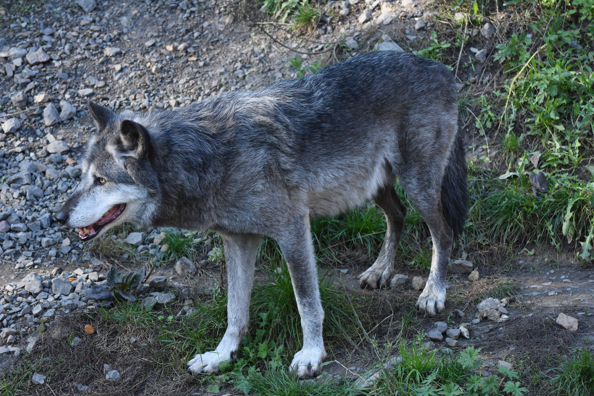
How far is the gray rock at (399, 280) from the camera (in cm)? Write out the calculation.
Opposite edges: (391, 280), (409, 280)
Actual size ≈ 17.7 cm
Size in pixels = 409 - 391 = 18 px
Focal length ≈ 470 px
Depth = focal length · actual size / size in pixels = 470 · 17.7 / 18 = 462.2 cm
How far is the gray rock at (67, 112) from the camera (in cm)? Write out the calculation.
Opposite edges: (63, 99), (63, 121)
Actual size ≈ 27.9 cm
Size in pixels = 121 - 99 = 22 px
Depth = focal length · actual size / size in pixels = 470 · 27.9 / 22 = 596.0 cm
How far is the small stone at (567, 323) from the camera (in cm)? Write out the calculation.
Opposite edges: (556, 318), (577, 327)
Actual size ≈ 16.4 cm
Size in pixels = √((577 - 556)² + (327 - 318)²) = 23 px
Depth = focal length · actual size / size in pixels = 470 · 16.4 / 23 = 335.1 cm
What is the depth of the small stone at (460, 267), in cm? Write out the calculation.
Opposite edges: (448, 266), (472, 267)
Actual size ≈ 24.2 cm
Size in pixels = √((472 - 448)² + (267 - 266)²) = 24 px
Depth = focal length · actual size / size in pixels = 470 · 24.2 / 24 = 473.9 cm
